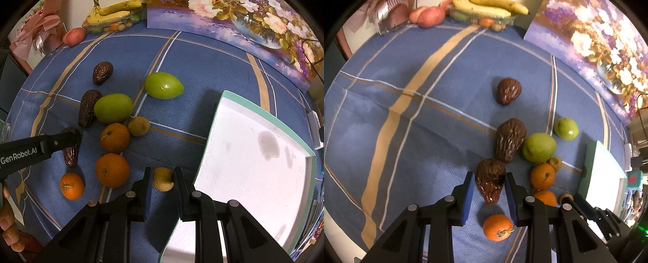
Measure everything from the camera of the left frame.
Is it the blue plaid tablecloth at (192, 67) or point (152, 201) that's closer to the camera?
point (152, 201)
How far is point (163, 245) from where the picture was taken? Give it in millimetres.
around 111 mm
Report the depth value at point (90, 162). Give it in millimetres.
around 144 mm
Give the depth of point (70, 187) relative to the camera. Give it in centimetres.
around 10.8 cm
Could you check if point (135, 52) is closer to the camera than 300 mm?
yes
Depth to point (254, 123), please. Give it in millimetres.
around 153 mm
